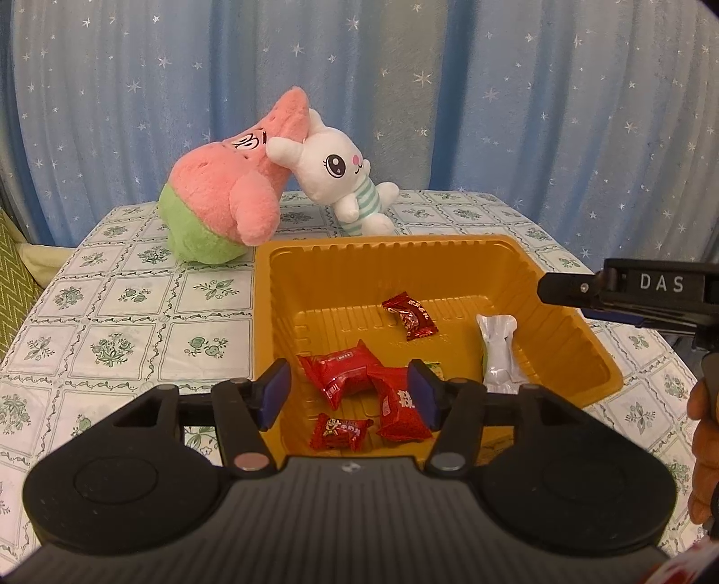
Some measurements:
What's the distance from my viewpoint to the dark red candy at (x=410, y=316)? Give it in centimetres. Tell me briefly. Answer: Estimated at 30.8 centimeters.
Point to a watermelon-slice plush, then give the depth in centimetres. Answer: This photo doesn't show any watermelon-slice plush.
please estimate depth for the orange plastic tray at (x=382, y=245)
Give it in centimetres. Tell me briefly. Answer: About 31.2 centimeters from the camera.
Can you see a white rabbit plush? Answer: yes
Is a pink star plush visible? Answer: yes
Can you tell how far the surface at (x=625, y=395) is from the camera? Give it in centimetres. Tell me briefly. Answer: 25.0 centimeters or so.
